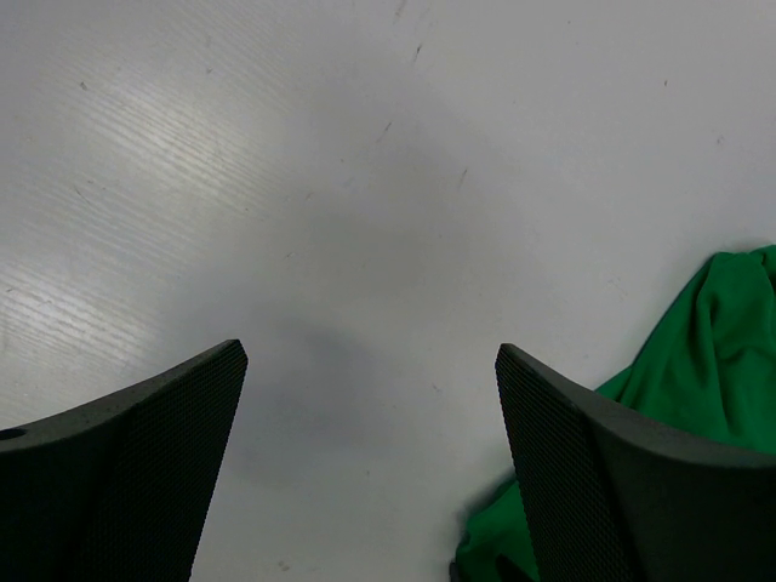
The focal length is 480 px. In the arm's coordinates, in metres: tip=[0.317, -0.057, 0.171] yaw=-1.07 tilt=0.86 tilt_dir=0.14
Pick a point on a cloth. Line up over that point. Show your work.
Cloth: pixel (701, 376)
Spot straight below the gripper: (281, 299)
Offset right in the image ~ 0.351 m
Offset up in the image ~ -0.073 m
Image right, in the arm's axes = (cos(yaw), sin(yaw)) = (cos(-1.07), sin(-1.07)) = (0.480, -0.877)
Image up, in the arm's axes = (-sin(yaw), cos(yaw)) = (0.877, 0.480)
Move = offset right * image right + offset up * image up = 0.351 * (0.480, -0.877) + (-0.073) * (0.877, 0.480) = (0.104, -0.343) m
Goal = tip + move = (0.317, -0.057) + (0.104, -0.343) = (0.421, -0.400) m
Distance to move = sqrt(0.104**2 + (-0.343)**2) = 0.358 m
Lined up to begin with (within 0.02 m)? 0.358 >= 0.02, so no
